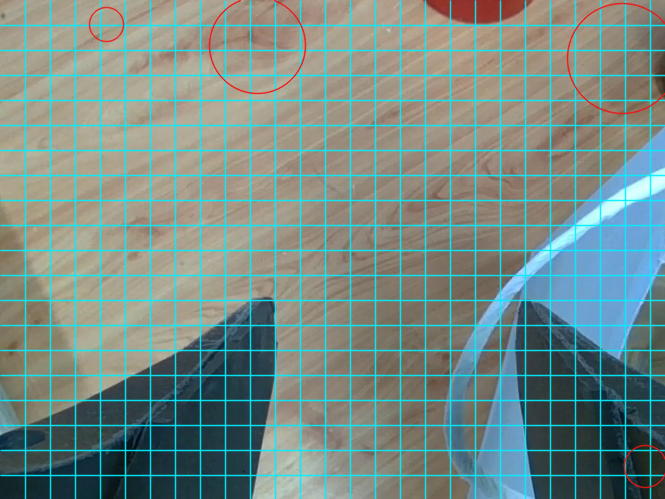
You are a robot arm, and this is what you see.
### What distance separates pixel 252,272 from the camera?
About 45.7 cm

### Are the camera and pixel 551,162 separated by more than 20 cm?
Yes

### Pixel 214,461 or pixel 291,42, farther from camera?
Pixel 291,42

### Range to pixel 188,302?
About 45.6 cm

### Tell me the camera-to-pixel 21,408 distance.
About 44.9 cm

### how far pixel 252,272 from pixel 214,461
About 35.6 cm

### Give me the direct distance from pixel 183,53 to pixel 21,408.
About 26.5 cm

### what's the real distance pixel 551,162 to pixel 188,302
About 26.8 cm

